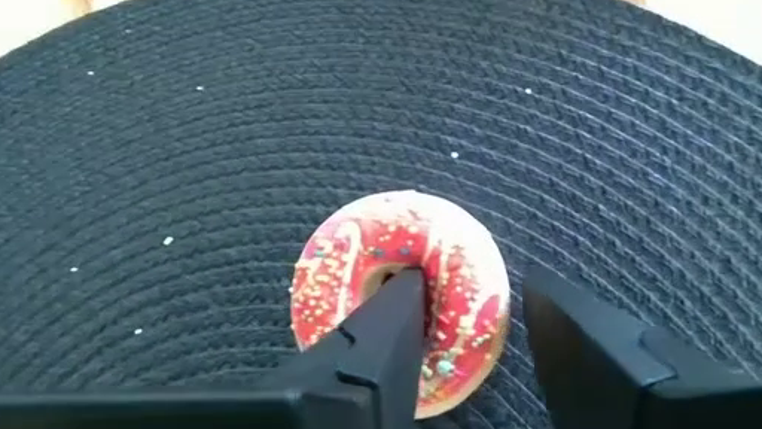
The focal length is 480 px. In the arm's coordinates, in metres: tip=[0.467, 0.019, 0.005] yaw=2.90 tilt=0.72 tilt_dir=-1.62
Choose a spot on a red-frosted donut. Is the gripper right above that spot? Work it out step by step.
Red-frosted donut: pixel (457, 288)
Where the gripper would land: (481, 285)
Gap right in the picture ≈ -0.005 m
Gap up in the picture ≈ -0.002 m
Picture right, in the arm's axes = (cos(yaw), sin(yaw)) = (cos(2.90), sin(2.90)) = (-0.971, 0.239)
Picture up, in the arm's axes = (-sin(yaw), cos(yaw)) = (-0.239, -0.971)
Move = gap right * picture right + gap up * picture up = -0.005 * (-0.971, 0.239) + (-0.002) * (-0.239, -0.971) = (0.005, 0.001) m
Goal = tip + move = (0.467, 0.019) + (0.005, 0.001) = (0.472, 0.020) m
Distance to move = sqrt(0.005^2 + 0.001^2) = 0.005 m
Lined up (within 0.02 m)? 0.005 < 0.02, so yes
